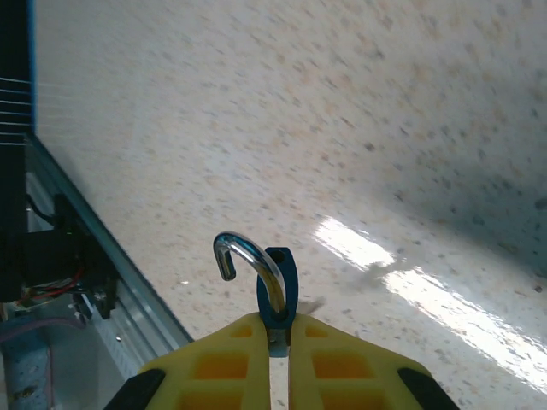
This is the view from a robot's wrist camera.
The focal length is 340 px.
Guess how far pixel x=27, y=141 is from the lens.
Answer: About 58.3 cm
How far away from the viewer does pixel x=260, y=166 sit?
Answer: About 18.8 cm
Tell me which of pixel x=531, y=324 and pixel x=12, y=266 sits nearer to the lens.
Answer: Pixel x=531, y=324
In the actual world, pixel x=260, y=166 is how far from pixel x=27, y=141?
Answer: About 58.9 cm
